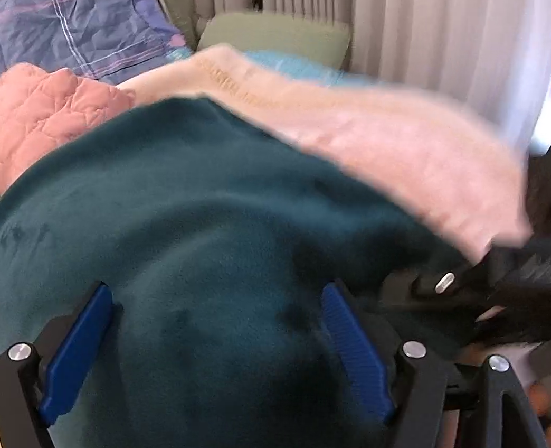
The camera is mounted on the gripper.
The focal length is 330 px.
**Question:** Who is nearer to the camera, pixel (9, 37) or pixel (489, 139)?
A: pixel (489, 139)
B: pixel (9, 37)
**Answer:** A

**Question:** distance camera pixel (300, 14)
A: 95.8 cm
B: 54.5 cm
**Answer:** A

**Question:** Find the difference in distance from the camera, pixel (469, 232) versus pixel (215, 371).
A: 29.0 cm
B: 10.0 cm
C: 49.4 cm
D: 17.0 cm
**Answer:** D

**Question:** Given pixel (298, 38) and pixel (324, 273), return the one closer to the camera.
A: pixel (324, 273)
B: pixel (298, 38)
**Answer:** A

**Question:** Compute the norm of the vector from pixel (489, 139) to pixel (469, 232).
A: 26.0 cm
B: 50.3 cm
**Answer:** A

